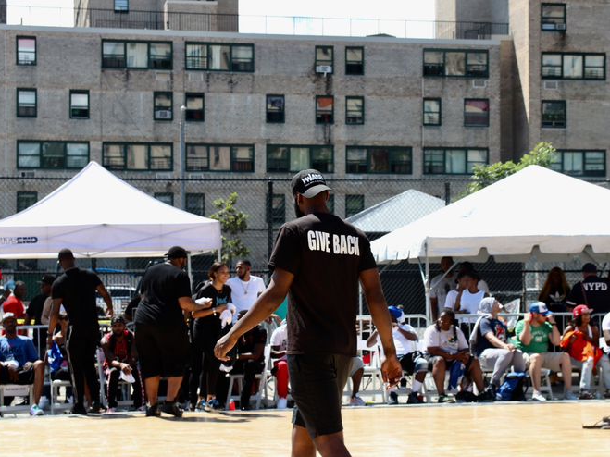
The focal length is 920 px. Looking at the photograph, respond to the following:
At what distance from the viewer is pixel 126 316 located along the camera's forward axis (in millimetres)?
12341

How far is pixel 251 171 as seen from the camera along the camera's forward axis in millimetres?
45930

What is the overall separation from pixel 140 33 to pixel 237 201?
9.72m

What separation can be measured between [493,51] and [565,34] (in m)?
4.03

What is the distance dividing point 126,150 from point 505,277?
969 inches

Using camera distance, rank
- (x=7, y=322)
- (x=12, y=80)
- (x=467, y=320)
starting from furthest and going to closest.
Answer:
1. (x=12, y=80)
2. (x=467, y=320)
3. (x=7, y=322)

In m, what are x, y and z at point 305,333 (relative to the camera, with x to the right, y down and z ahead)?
(0.00, 0.55, 4.78)

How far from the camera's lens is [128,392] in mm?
11557

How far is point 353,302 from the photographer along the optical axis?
4.94 meters

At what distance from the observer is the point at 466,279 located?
13.7 meters

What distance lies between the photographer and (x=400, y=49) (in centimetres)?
4670

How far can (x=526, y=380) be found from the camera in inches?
474

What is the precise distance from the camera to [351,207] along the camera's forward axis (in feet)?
140

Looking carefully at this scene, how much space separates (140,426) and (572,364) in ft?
20.1

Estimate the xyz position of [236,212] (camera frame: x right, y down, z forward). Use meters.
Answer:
(-3.02, -0.71, 40.43)

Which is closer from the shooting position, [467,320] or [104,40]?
[467,320]

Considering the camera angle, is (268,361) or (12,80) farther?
(12,80)

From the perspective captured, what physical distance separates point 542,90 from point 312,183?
44919mm

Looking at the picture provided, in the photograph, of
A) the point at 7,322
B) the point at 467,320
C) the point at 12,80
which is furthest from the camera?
the point at 12,80

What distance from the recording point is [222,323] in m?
11.0

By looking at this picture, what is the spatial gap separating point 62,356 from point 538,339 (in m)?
6.18

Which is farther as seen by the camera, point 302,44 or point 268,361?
point 302,44

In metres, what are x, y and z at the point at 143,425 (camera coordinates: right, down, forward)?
(-1.71, 2.09, 9.78)
